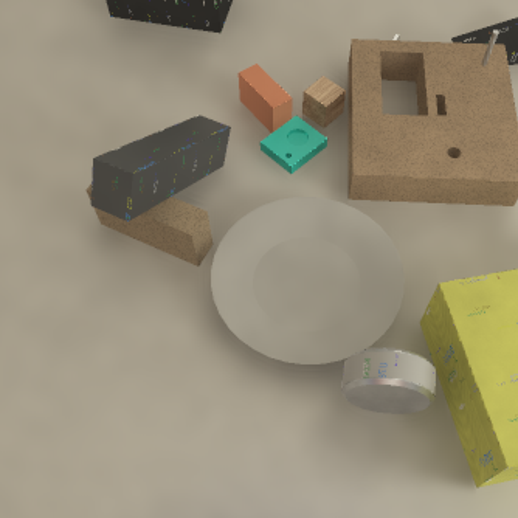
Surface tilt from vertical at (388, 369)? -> ~81 degrees.
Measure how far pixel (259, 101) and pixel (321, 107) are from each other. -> ~75 mm.
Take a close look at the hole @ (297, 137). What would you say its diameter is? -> ~27 mm.
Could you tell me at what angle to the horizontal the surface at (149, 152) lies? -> ~31 degrees.
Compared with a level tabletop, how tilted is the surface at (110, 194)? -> ~59 degrees.
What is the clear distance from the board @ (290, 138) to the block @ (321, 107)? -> ~17 mm.
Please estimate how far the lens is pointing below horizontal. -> ~58 degrees.
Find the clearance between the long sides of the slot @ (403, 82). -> ~54 mm.
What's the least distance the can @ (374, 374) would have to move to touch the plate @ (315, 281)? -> ~13 mm.
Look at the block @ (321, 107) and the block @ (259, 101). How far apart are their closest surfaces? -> ~23 mm.
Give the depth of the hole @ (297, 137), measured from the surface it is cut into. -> ~6 mm.
